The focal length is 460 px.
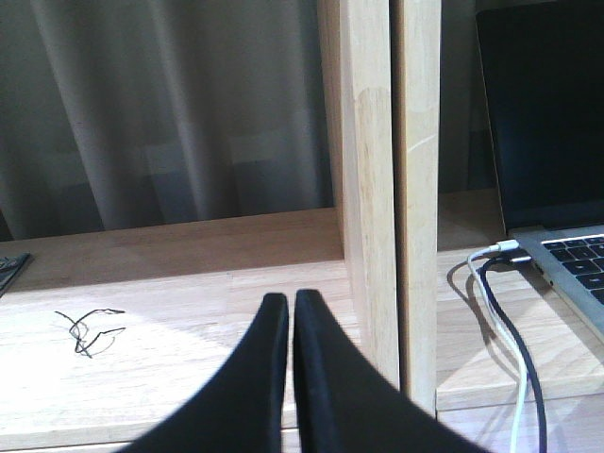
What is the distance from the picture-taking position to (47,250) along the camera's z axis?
0.568m

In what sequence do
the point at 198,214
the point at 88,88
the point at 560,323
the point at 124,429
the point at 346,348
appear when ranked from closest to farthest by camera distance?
the point at 346,348
the point at 124,429
the point at 560,323
the point at 88,88
the point at 198,214

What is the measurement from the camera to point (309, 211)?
0.586m

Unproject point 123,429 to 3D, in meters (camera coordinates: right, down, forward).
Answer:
(-0.111, 0.147, 0.314)

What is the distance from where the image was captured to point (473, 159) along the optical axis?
604 millimetres

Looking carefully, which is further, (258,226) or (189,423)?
(258,226)

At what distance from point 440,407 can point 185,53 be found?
18.74 inches

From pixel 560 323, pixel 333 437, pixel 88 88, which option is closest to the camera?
pixel 333 437

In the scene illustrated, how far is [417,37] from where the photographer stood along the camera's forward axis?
214 mm

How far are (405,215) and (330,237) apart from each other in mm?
262

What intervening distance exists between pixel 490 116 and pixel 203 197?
37.7cm

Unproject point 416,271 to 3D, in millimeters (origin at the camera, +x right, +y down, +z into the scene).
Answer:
(71, 36, 266)

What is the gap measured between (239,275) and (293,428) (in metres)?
0.179

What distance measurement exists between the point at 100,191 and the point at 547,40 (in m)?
0.557

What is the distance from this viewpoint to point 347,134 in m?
0.273

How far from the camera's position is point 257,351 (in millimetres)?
87

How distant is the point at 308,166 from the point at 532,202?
0.285 meters

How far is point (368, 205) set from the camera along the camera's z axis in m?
0.246

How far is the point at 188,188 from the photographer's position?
2.157 ft

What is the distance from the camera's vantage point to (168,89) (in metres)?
0.600

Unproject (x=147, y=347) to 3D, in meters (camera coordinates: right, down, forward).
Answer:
(-0.114, 0.112, 0.378)

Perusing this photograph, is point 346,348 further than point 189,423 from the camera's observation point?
Yes

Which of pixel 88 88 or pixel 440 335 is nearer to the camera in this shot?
pixel 440 335
